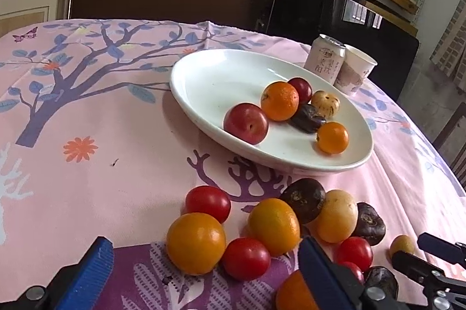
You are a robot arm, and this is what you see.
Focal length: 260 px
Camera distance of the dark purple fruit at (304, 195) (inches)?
7.3
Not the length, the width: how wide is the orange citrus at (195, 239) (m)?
0.036
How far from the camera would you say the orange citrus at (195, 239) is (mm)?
144
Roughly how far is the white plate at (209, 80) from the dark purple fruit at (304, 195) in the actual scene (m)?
0.208
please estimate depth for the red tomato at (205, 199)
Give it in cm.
17.4
